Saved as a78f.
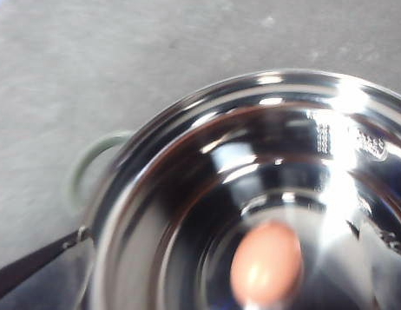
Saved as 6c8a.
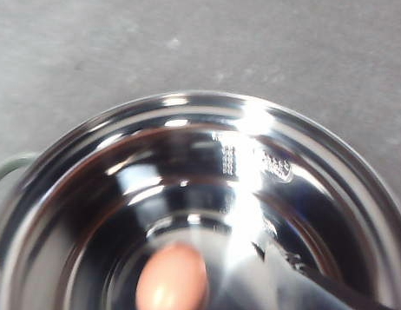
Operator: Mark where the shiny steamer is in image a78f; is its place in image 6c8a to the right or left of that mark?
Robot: Left.
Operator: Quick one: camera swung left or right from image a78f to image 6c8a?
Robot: Right.
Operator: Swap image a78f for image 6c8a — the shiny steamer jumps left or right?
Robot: Left.
